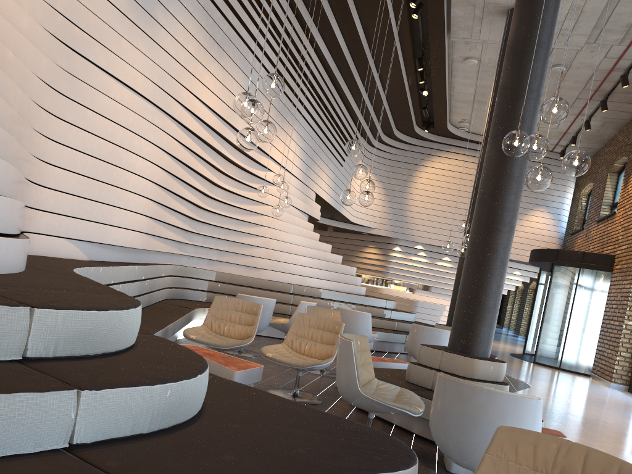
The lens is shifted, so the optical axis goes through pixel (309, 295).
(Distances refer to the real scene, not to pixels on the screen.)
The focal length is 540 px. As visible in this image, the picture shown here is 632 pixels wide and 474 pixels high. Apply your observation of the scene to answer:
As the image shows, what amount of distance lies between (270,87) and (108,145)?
1811 mm

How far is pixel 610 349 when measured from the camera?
444 inches

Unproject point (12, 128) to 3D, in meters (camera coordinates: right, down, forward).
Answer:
(-1.78, -1.00, 3.26)

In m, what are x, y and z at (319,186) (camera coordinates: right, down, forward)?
(0.21, -2.41, 11.92)

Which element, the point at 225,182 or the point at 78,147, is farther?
the point at 225,182

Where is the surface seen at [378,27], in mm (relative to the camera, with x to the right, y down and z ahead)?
(1243, -4880, 9894)

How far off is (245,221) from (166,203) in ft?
9.52

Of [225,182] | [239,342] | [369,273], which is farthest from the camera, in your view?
[369,273]

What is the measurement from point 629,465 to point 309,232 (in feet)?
30.3

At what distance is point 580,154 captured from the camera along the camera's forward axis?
3.36 meters

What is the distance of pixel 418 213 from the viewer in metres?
16.9

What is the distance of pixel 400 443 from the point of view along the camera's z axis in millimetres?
2222

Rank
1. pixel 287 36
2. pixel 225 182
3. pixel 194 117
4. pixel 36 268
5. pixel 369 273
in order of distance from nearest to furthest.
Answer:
pixel 36 268 < pixel 194 117 < pixel 225 182 < pixel 287 36 < pixel 369 273

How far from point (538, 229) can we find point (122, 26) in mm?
14901

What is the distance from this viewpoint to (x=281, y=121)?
8.90 m

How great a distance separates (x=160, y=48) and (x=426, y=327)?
4412 millimetres

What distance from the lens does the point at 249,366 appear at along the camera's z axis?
4.21 metres

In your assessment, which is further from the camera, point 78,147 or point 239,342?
point 239,342

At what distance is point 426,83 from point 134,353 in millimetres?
12527

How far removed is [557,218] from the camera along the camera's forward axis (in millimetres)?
16788

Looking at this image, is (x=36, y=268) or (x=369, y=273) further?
(x=369, y=273)

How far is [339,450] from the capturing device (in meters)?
1.97

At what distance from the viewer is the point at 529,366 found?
12.0 metres
